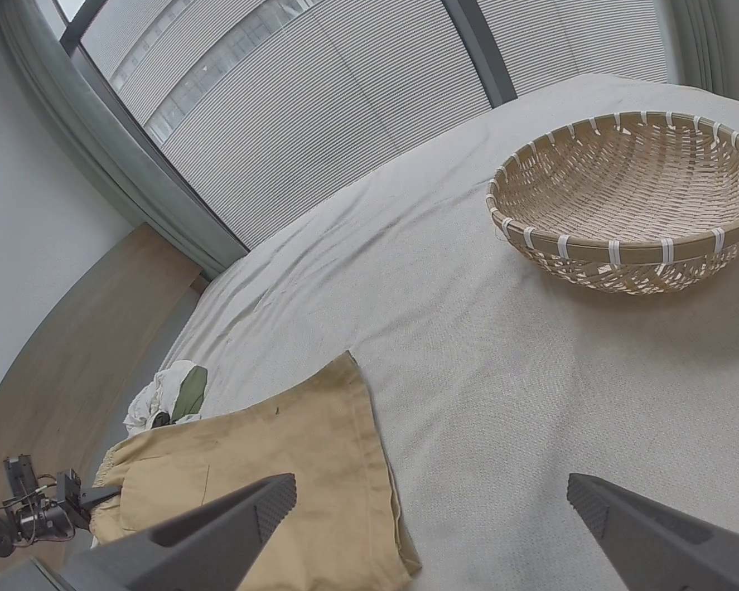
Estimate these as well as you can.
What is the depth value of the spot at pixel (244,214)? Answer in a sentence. Looking through the camera, the spot at pixel (244,214) is about 142.1cm away.
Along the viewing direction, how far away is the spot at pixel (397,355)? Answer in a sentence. From where the picture was taken, the spot at pixel (397,355) is about 30.5cm away.
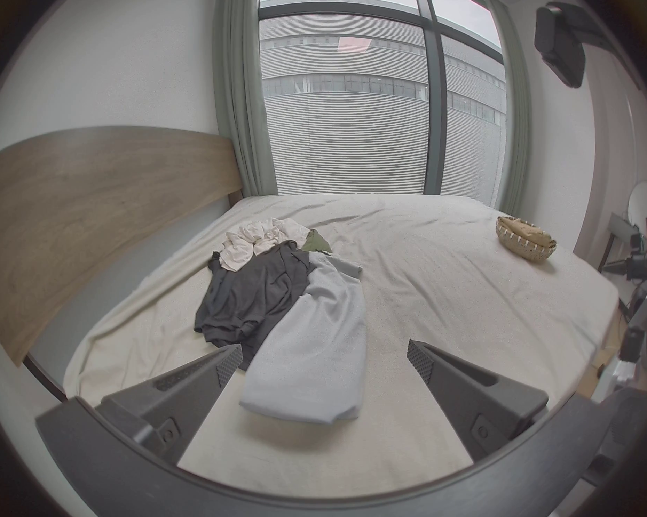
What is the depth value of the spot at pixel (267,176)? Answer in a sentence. Looking through the camera, the spot at pixel (267,176) is about 125.1cm away.
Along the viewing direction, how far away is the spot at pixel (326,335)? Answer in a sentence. From where the picture was taken, the spot at pixel (326,335) is about 24.9cm away.
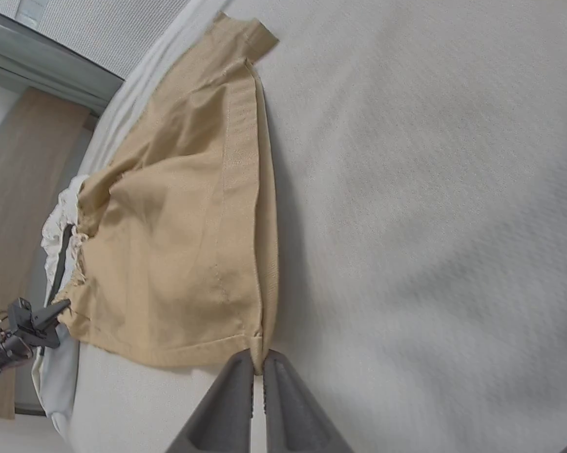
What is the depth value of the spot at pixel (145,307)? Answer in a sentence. Looking through the camera, the spot at pixel (145,307) is about 18.7cm away.
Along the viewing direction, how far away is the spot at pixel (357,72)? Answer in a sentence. From where the picture was taken, the spot at pixel (357,72) is about 12.8cm away.
